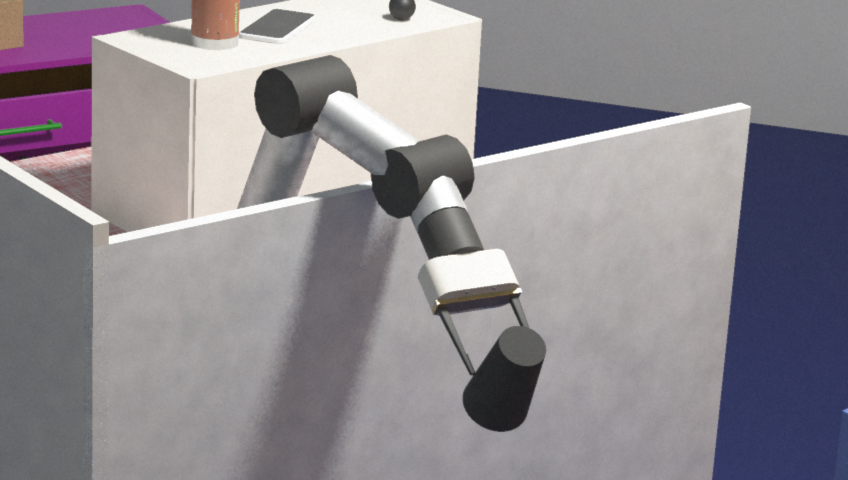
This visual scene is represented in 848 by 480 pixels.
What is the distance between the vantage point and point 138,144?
3.390 meters

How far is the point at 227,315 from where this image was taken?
9.328 feet

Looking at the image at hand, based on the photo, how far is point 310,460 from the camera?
2996 mm

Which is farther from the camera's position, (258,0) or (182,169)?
(258,0)

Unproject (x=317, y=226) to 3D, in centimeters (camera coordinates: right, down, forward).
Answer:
(-12.4, -1.6, 288.4)

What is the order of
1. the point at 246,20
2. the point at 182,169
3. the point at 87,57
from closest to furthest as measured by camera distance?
the point at 182,169 → the point at 246,20 → the point at 87,57

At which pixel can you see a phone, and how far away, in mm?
(277, 26), 3487 mm

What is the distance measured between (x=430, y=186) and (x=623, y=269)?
48.1 centimetres

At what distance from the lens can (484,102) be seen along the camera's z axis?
6.528 meters

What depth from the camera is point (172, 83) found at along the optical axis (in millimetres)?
3299

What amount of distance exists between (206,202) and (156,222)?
0.302 ft

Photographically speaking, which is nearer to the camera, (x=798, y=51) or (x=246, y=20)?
(x=246, y=20)

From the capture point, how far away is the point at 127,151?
11.200 ft

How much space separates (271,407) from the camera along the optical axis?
9.613 feet

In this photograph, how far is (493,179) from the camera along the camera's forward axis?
3.035m

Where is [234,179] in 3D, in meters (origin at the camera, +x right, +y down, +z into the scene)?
(-0.259, -0.083, 3.369)

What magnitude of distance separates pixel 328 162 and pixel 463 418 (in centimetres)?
51.3

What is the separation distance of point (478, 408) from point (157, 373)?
37.2cm
